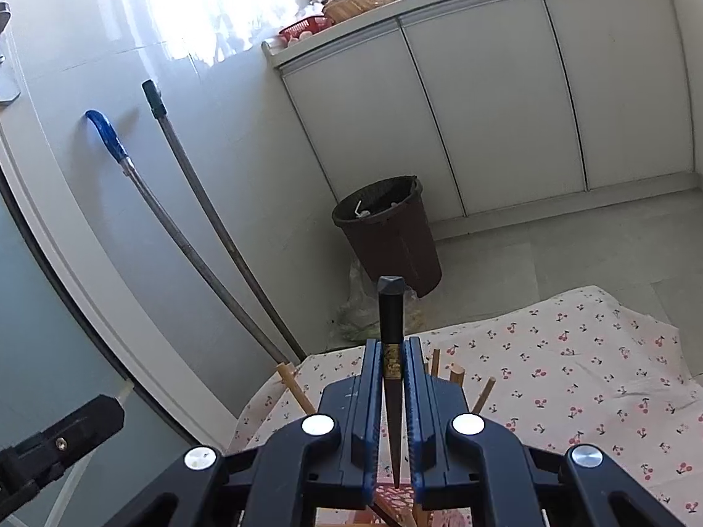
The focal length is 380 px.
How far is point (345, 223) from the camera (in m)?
0.989
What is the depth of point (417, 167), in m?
1.152
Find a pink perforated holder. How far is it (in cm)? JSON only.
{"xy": [446, 525], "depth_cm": 26.1}
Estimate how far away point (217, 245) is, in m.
0.743
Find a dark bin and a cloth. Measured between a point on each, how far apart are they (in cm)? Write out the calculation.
Dark bin: at (391, 241), depth ~ 98.8 cm
Cloth: at (583, 369), depth ~ 39.8 cm
Difference across the image ~ 28.9 cm
Depth difference = 98.8 - 39.8 = 59.0 cm
Total distance = sqrt(difference across the image**2 + depth difference**2) = sqrt(28.9**2 + 59.0**2) = 65.7 cm
